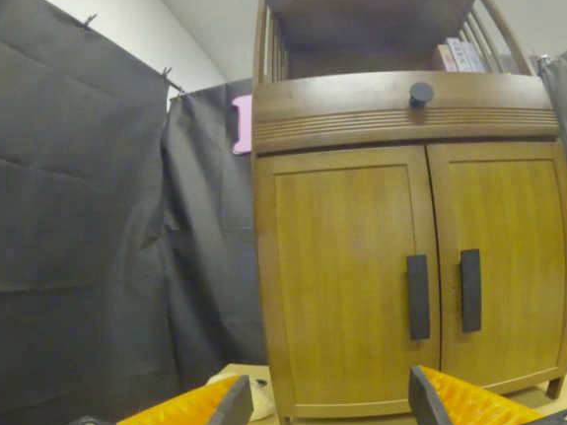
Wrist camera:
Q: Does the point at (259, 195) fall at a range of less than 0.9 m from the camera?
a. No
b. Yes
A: b. Yes
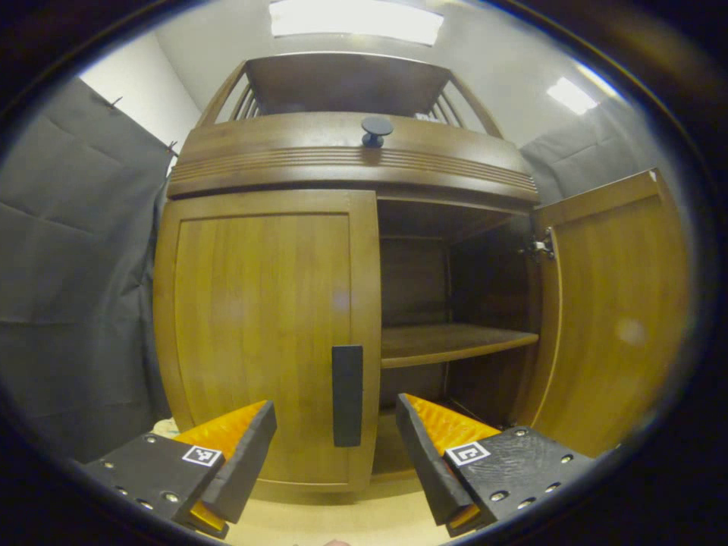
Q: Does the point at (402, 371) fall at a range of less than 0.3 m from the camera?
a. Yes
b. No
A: b. No
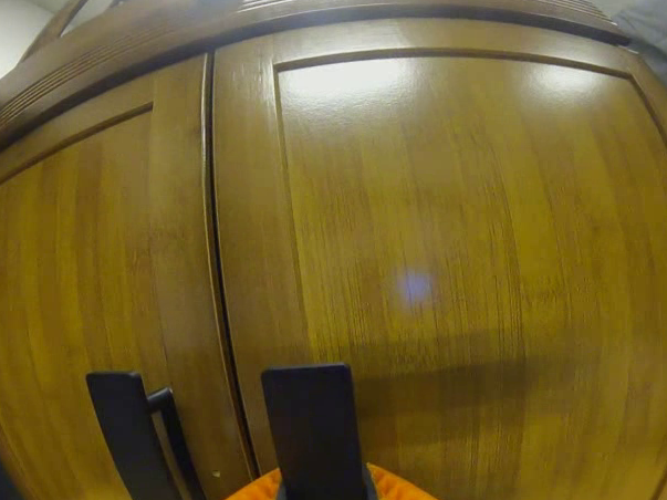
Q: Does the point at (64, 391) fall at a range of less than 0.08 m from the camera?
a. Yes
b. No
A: b. No
